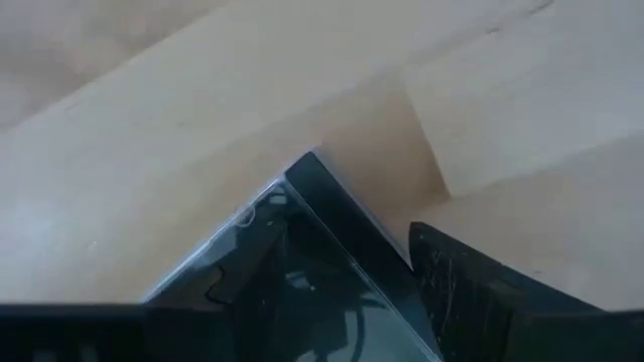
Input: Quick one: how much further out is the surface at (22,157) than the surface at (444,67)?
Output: 3.7 cm.
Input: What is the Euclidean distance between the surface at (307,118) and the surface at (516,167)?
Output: 7.2 cm.
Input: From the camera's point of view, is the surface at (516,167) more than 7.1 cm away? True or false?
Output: True.
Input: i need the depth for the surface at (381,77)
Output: 11.0 cm.
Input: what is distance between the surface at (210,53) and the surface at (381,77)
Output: 6.3 cm.
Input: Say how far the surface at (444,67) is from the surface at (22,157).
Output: 17.7 cm.
